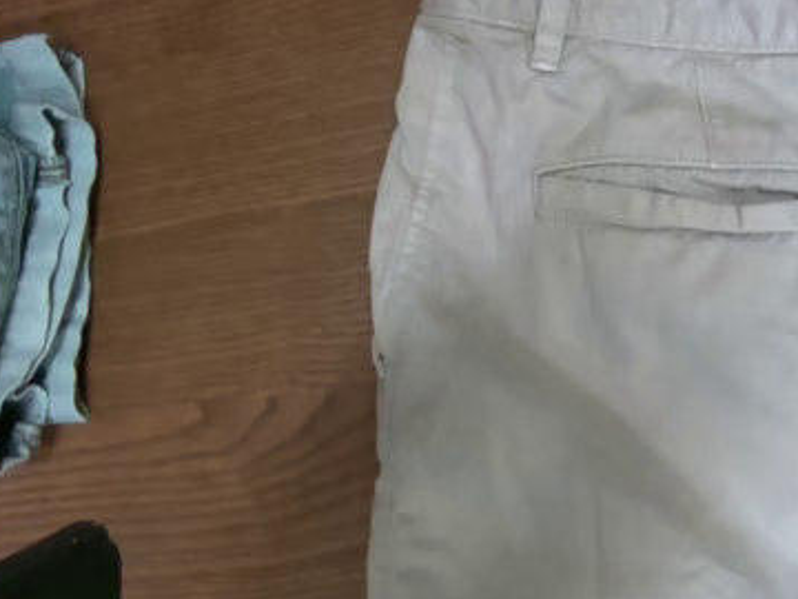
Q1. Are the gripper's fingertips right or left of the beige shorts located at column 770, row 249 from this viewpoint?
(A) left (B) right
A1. A

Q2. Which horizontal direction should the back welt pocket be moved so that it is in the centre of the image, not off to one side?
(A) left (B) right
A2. A

